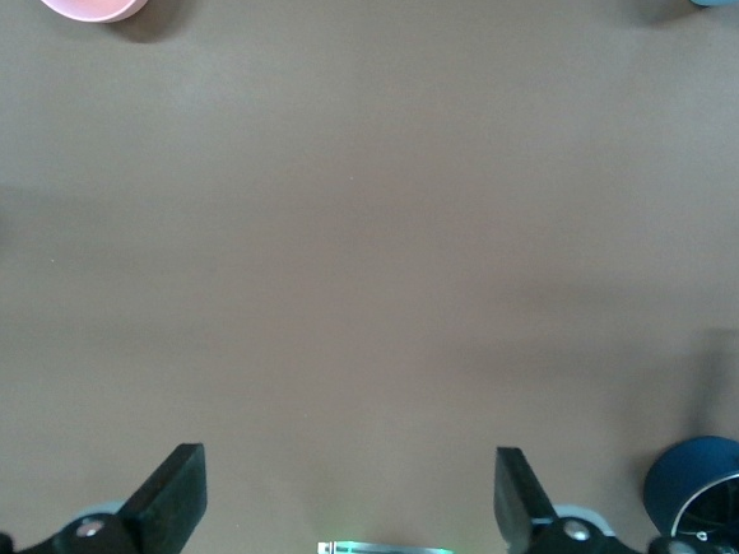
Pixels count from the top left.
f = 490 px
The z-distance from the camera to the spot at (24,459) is 28 in.
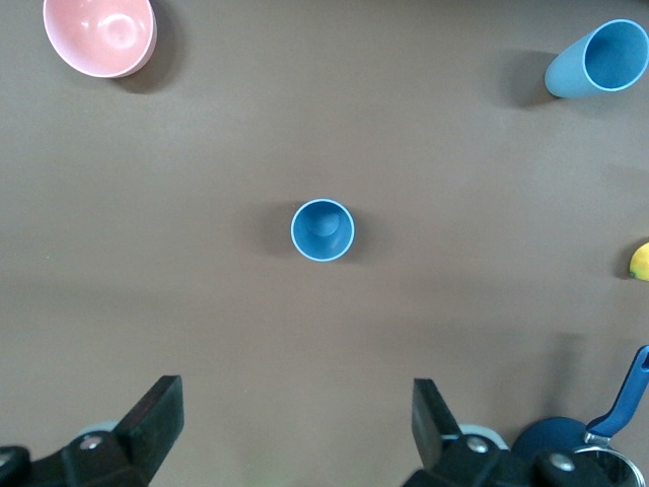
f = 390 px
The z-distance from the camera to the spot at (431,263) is 24 in.
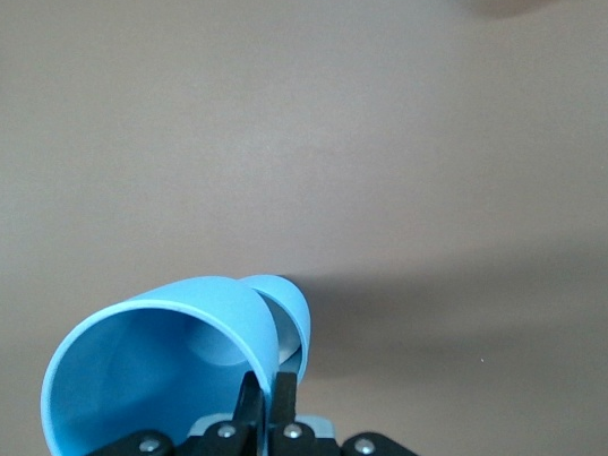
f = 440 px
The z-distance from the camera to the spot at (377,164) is 14 in.
